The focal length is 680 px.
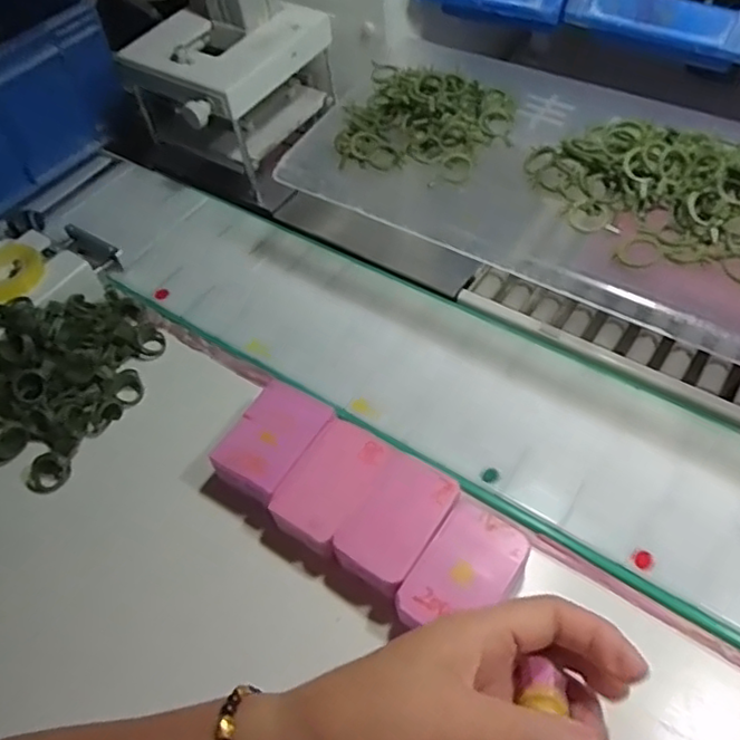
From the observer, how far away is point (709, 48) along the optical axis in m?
0.430

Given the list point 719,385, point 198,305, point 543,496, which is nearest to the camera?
point 543,496

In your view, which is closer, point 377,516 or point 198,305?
point 377,516

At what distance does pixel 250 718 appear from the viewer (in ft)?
0.884

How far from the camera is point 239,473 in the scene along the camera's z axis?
1.309 feet

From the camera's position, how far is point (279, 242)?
21.43 inches

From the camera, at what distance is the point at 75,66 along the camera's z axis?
0.613 m

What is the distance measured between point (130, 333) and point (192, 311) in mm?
47

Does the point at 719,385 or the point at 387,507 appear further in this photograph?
the point at 719,385

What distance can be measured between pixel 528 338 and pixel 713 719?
0.241m

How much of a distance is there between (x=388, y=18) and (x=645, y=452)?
15.22 inches

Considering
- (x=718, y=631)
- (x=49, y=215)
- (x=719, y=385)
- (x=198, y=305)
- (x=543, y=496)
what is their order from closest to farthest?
(x=718, y=631) < (x=543, y=496) < (x=719, y=385) < (x=198, y=305) < (x=49, y=215)

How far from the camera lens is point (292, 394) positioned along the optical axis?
0.429 m

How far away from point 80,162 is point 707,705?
0.643m

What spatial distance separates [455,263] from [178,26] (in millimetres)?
311

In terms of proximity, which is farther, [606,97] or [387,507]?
[606,97]

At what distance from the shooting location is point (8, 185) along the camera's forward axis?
0.617 meters

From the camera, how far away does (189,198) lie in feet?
1.917

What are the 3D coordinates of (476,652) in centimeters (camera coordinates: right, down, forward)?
(4.2, 11.1, 26.9)

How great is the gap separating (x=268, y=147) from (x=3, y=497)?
1.102 ft

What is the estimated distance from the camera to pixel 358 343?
1.550 feet

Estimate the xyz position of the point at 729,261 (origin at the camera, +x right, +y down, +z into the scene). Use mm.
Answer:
(188, -57, 360)

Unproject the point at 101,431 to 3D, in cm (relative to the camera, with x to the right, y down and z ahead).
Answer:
(-18.3, 4.2, 46.0)
